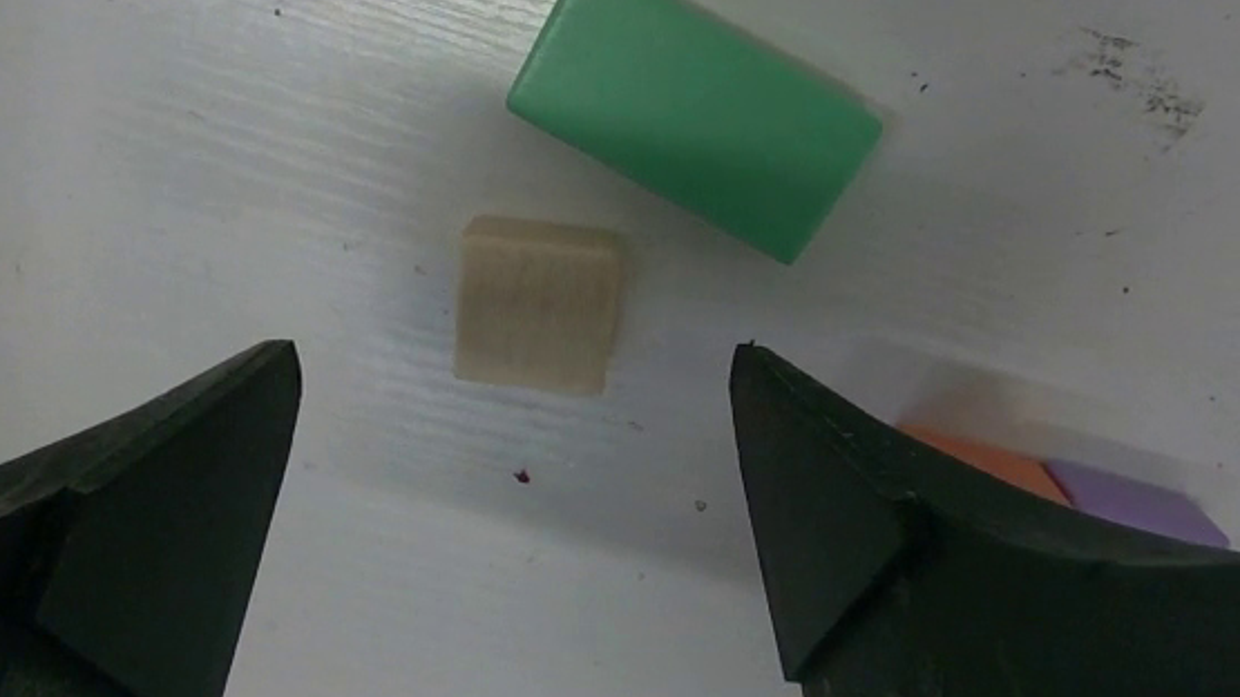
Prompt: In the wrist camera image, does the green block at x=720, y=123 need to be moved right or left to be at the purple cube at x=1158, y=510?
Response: Right.

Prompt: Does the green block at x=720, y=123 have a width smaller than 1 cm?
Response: No.

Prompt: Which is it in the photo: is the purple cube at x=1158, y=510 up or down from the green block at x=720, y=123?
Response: Down.

